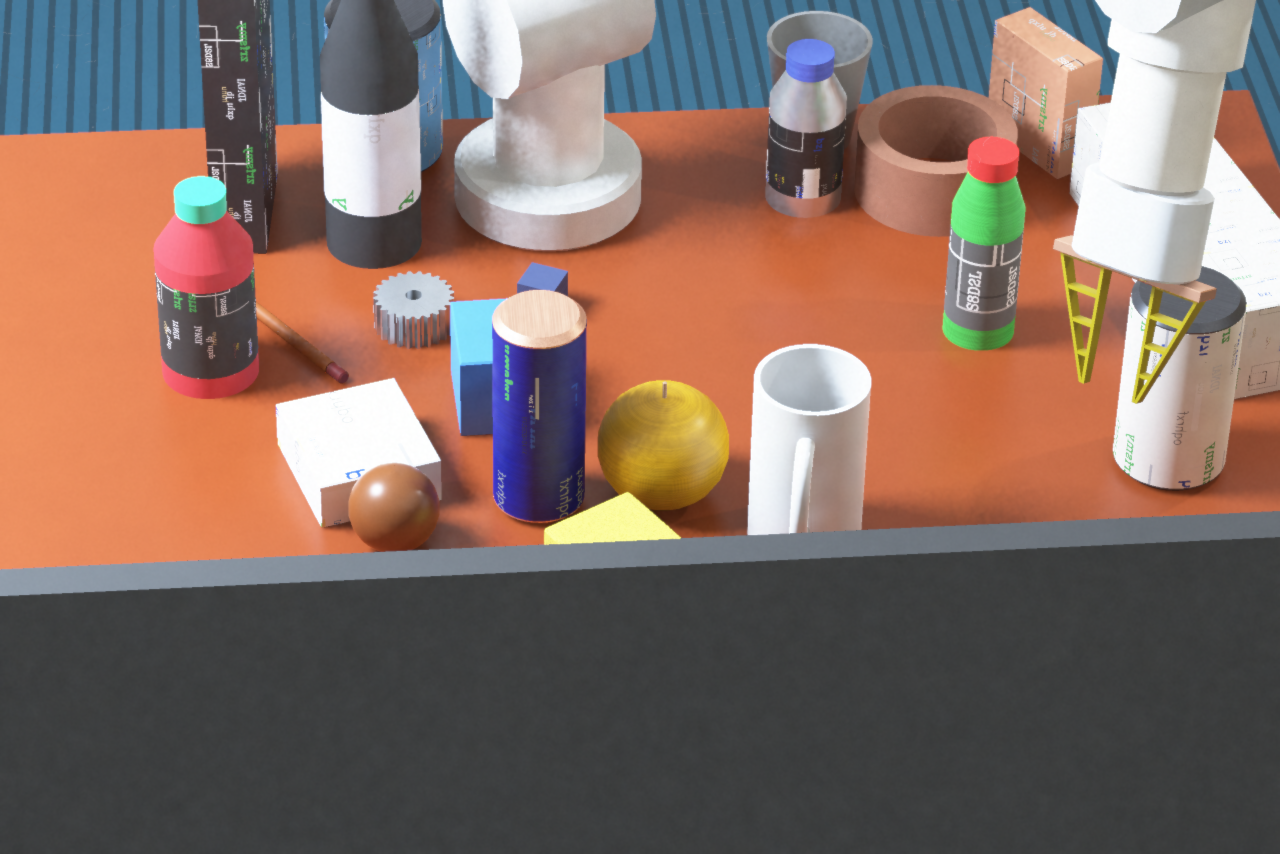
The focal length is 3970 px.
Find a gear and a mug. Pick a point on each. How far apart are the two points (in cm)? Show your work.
Gear: at (413, 310), depth ≈ 241.4 cm
Mug: at (808, 441), depth ≈ 220.1 cm
Gap across the image ≈ 24.4 cm
Depth gap = 241.4 - 220.1 = 21.3 cm
Total distance = √(gap across the image² + depth gap²) = √(24.4² + 21.3²) = 32.4 cm
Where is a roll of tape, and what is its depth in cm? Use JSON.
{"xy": [914, 136], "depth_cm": 258.2}
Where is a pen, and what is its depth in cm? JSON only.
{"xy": [301, 344], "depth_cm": 241.0}
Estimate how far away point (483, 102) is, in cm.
425.4
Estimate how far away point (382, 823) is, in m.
2.014
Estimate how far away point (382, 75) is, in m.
2.401
